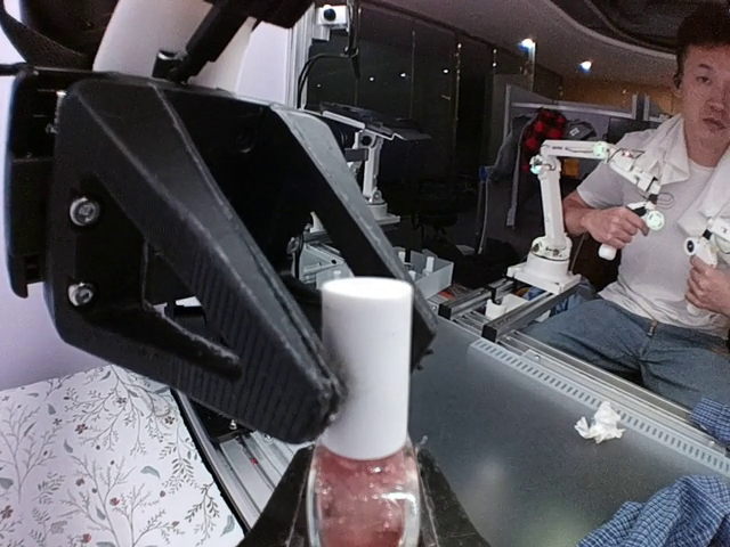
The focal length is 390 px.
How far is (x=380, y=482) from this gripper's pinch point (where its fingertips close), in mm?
34

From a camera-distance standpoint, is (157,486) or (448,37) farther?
(448,37)

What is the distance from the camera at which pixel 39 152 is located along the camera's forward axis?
0.238ft

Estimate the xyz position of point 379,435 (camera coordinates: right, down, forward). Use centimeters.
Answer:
(0.3, 2.9, 6.3)

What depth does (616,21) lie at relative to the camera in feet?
9.751

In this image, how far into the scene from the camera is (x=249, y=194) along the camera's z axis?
0.119m

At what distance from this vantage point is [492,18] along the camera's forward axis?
3.518 meters

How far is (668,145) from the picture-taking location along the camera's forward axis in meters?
0.644

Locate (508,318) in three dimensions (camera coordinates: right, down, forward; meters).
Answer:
(0.285, 0.098, 0.713)

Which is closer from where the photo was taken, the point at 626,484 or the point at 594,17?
the point at 626,484

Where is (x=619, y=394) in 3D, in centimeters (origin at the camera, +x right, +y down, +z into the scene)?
(41.2, 20.2, 50.3)

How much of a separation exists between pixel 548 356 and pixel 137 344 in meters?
0.682

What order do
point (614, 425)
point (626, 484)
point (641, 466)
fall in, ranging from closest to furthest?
point (626, 484)
point (641, 466)
point (614, 425)

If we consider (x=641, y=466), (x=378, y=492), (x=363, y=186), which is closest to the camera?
(x=378, y=492)

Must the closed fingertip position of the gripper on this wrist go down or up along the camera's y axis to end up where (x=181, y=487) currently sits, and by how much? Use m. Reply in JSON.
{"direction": "down", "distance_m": 0.185}

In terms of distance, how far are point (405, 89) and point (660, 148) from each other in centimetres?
332.7

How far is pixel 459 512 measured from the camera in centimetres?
6.2

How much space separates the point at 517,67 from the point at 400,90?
67.98 inches

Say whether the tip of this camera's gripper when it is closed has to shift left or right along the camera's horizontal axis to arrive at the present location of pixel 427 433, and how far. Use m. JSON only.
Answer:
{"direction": "right", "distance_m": 0.082}

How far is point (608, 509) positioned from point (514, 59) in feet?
16.164

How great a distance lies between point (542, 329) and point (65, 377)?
0.896 m

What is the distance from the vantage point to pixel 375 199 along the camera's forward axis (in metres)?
1.361

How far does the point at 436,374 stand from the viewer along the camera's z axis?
0.575m

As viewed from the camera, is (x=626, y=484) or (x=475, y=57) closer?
(x=626, y=484)

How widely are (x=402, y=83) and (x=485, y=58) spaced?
120.0cm

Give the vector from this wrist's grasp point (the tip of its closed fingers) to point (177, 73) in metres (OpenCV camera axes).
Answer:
(-0.056, -0.111, 0.005)

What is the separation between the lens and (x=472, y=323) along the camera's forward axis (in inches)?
28.94
